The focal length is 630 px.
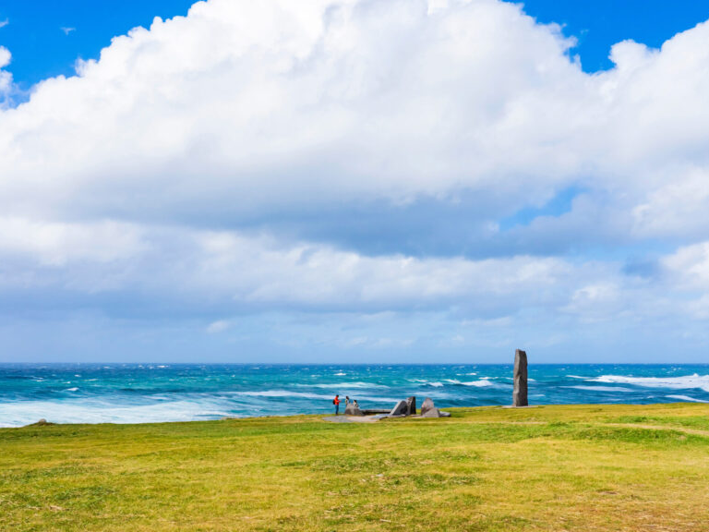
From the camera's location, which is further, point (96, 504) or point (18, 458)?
point (18, 458)

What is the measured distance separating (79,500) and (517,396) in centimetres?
3545

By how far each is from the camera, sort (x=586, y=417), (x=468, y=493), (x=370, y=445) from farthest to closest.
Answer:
(x=586, y=417), (x=370, y=445), (x=468, y=493)

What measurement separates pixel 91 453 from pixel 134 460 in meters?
2.96

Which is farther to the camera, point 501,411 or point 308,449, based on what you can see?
point 501,411

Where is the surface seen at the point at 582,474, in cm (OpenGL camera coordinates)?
(630, -576, -1753)

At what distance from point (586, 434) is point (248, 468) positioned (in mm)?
13626

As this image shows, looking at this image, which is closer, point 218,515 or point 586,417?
point 218,515

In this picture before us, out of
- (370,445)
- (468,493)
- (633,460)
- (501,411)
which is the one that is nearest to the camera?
(468,493)

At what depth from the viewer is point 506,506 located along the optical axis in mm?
13971

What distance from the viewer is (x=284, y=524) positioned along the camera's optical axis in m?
12.5

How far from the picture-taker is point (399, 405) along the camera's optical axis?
1544 inches

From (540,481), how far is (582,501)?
2310mm

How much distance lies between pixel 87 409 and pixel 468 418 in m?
56.1

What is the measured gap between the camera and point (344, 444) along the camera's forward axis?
24.3m

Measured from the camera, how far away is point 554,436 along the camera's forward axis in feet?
82.1

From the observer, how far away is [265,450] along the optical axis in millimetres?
23327

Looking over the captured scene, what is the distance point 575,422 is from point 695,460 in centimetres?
983

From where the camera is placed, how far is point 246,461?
20.7 m

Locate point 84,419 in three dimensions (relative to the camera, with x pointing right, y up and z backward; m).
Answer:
(-28.44, -16.24, -66.17)

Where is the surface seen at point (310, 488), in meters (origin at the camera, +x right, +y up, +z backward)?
(-1.11, -5.63, -15.98)

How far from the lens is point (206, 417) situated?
69399mm

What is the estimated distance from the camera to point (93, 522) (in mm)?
12708
